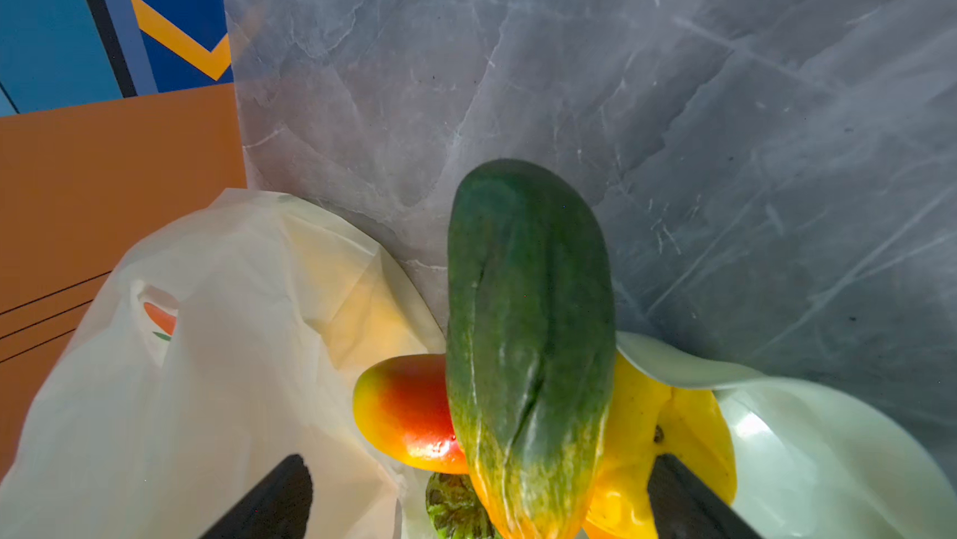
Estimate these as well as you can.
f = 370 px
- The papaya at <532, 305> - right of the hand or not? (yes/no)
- yes
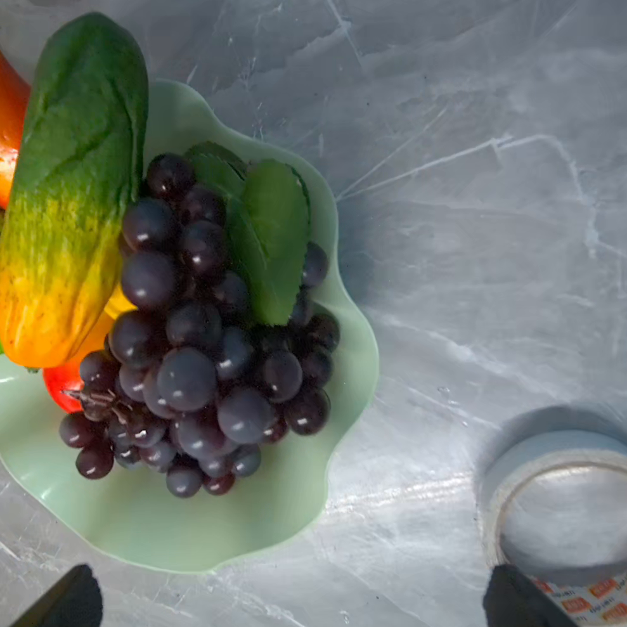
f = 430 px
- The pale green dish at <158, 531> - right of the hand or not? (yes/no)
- no
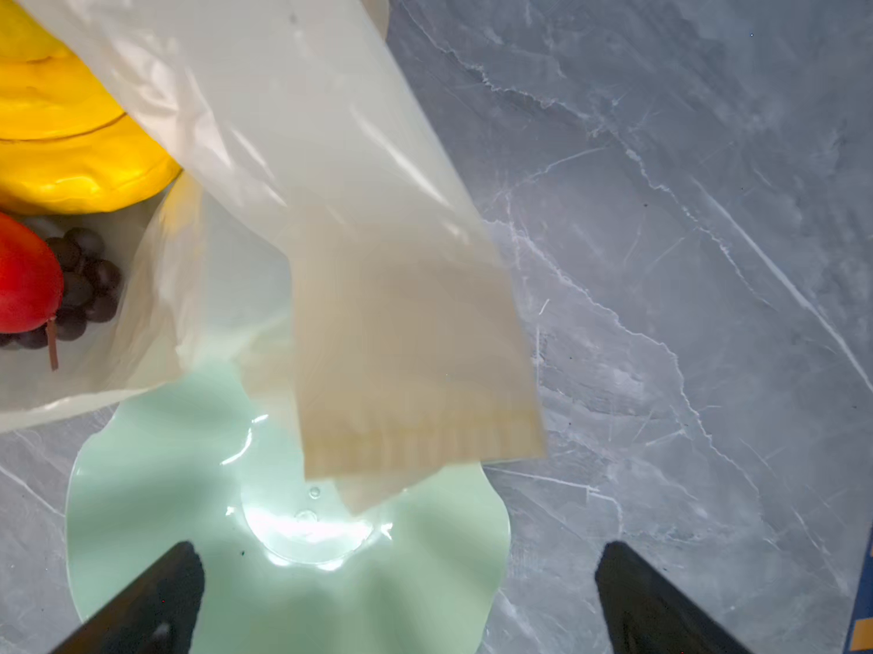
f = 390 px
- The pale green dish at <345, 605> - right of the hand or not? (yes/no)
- no
